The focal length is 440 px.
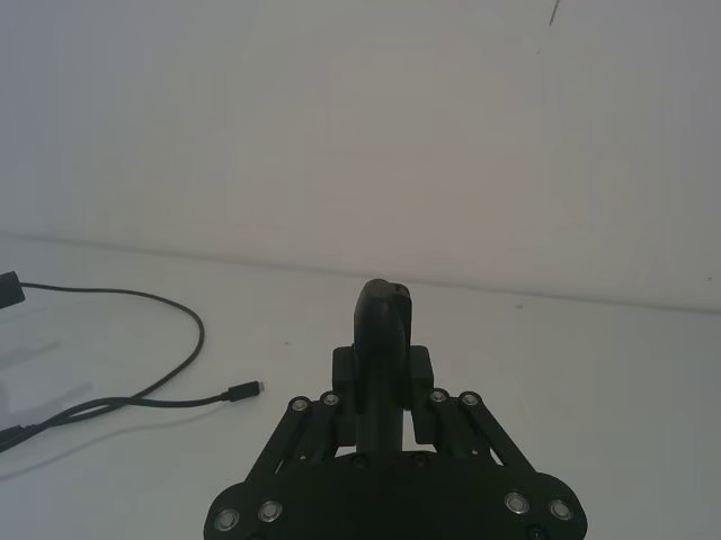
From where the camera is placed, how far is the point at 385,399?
0.490ft

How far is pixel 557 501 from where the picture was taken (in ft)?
0.32

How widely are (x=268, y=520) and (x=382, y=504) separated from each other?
0.083ft

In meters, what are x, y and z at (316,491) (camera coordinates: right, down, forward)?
(-0.010, 0.052, 0.104)

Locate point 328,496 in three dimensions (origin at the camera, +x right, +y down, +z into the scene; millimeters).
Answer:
(-7, 53, 102)

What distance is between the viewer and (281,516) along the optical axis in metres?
0.10

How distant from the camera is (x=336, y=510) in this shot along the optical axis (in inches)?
3.89

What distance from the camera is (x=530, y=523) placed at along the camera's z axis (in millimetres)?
93

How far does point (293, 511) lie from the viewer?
0.324 feet

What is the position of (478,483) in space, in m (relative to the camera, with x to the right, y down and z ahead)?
(0.028, 0.050, 0.104)

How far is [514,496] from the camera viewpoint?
0.10m

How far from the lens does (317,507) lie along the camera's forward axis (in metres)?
0.10

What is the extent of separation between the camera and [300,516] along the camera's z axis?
0.10m

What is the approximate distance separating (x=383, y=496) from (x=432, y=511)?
0.01m
